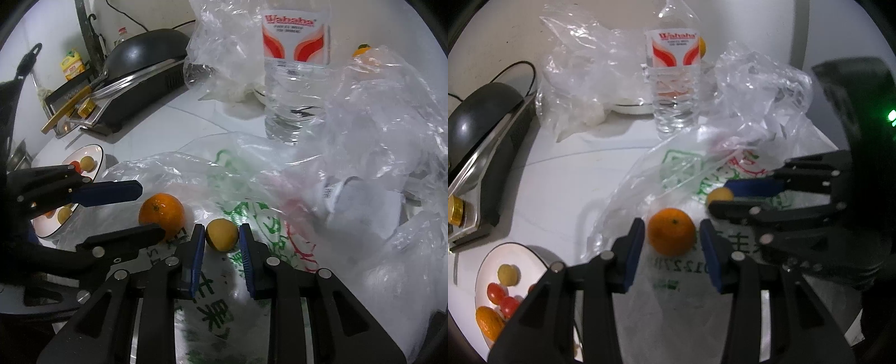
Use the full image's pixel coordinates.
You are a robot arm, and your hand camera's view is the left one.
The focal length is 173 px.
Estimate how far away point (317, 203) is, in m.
0.076
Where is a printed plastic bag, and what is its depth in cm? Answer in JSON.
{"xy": [246, 212], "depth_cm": 14.1}
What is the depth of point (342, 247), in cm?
8.1
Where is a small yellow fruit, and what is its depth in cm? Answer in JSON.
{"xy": [222, 235], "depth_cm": 11.5}
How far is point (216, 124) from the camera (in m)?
0.254
